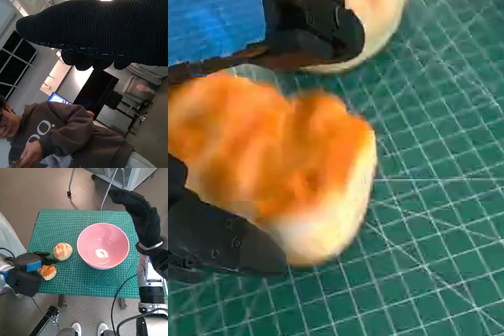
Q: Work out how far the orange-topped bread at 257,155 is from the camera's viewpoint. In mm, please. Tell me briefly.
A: Roughly 131mm.
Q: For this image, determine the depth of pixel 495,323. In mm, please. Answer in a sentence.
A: I'd estimate 151mm.
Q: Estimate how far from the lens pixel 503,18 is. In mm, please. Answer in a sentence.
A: It's 222mm away.
